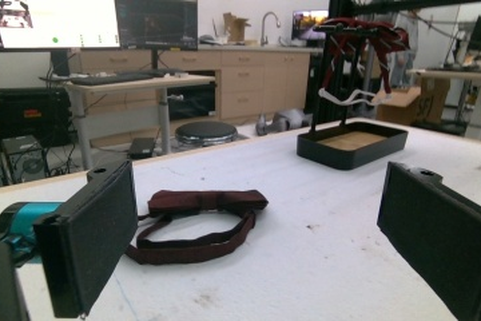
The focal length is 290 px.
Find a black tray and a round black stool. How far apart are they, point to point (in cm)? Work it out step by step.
Black tray: at (336, 151), depth ≈ 40.6 cm
Round black stool: at (199, 133), depth ≈ 140.3 cm
Offset in the image plane ≈ 31.4 cm
Depth offset = 140.3 − 40.6 = 99.7 cm
Total distance = √(offset in the image plane² + depth offset²) = √(31.4² + 99.7²) = 104.5 cm
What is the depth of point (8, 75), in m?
2.45
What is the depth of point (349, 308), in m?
0.19
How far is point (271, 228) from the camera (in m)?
0.27
